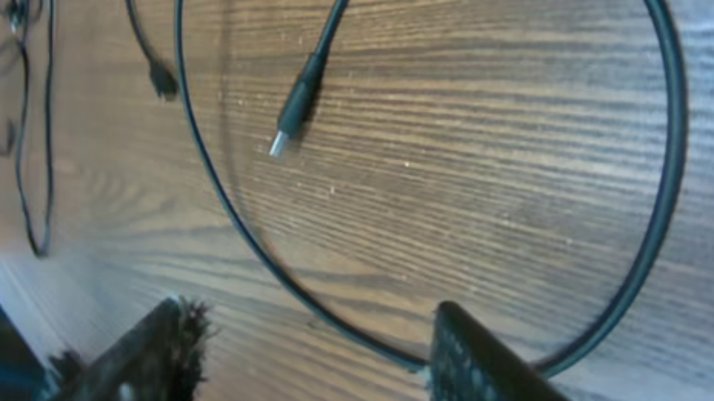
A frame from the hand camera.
Relative to my gripper, is the silver-tipped plug located at (280,142) on the left or the right?
Answer: Left.
how far forward along the gripper's axis is the silver-tipped plug located at (280,142) relative to the finger tips
Measure in inches. Round it.
Answer: 5 in.
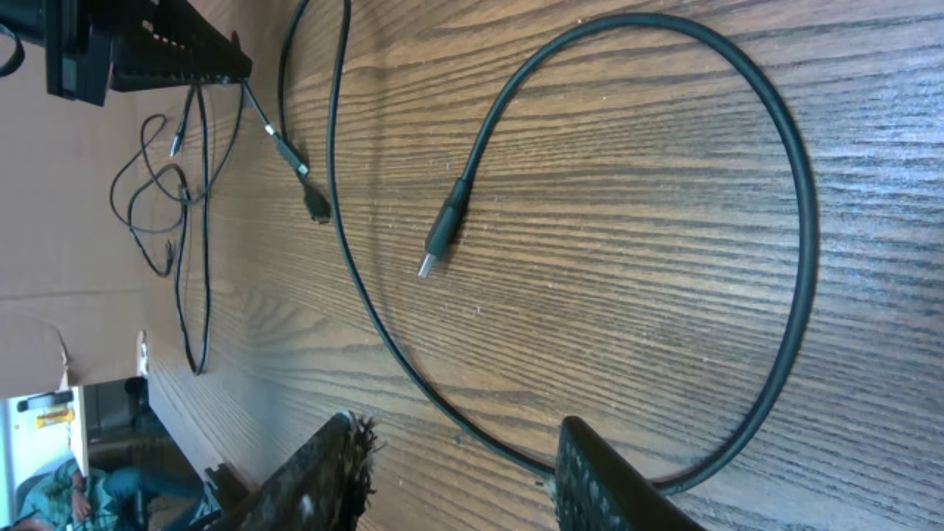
Relative to my gripper, is the silver-tipped plug located at (431,258) on the left or the right?
Answer: Left.
how far forward along the gripper's axis is the silver-tipped plug located at (431,258) relative to the finger tips
Measure in inches. Round it.
Answer: 5 in.
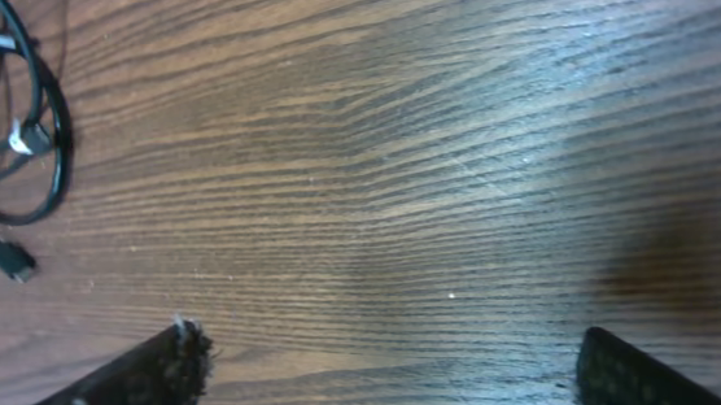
Relative to my gripper, is the small black plug located at (8,255) on the left or the right?
Answer: Left.
how far forward along the gripper's axis is the small black plug located at (8,255) relative to the finger tips
Measure in inches. Round it.
Answer: 5 in.
